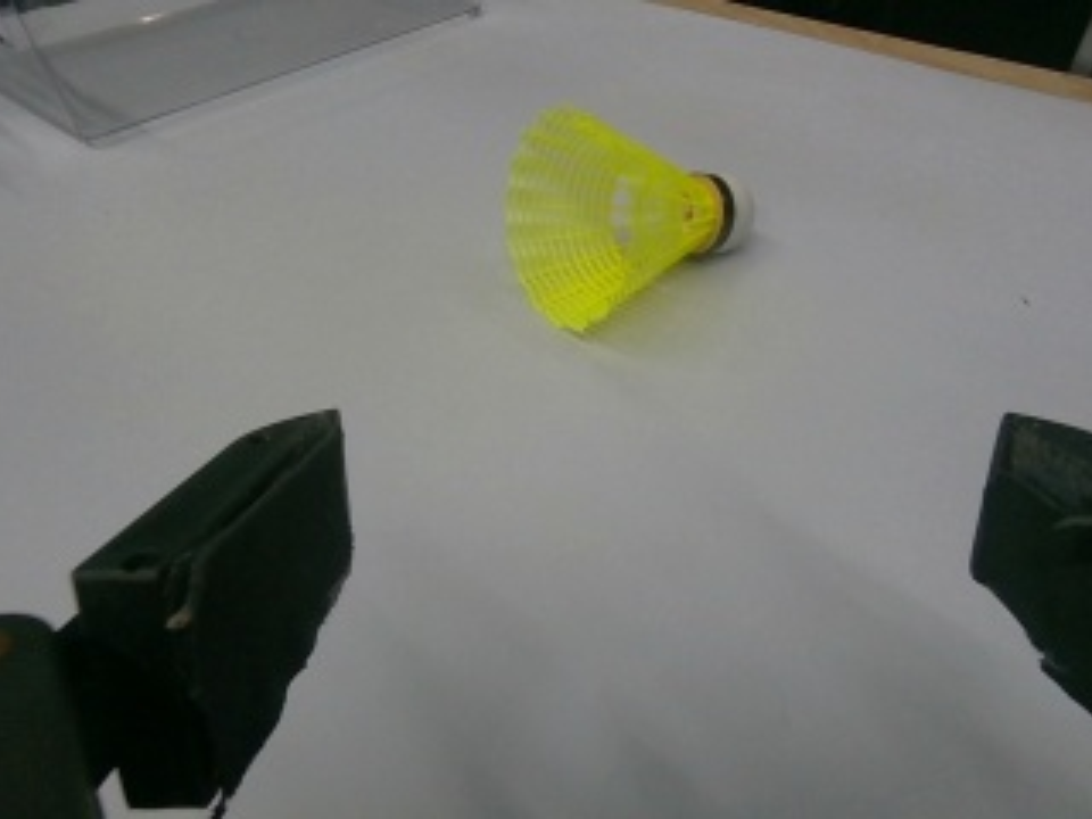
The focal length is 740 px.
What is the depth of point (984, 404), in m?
0.205
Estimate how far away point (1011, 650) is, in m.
0.153
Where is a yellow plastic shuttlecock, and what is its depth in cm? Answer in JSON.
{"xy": [615, 213], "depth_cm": 23.7}
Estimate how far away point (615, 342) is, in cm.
22.8
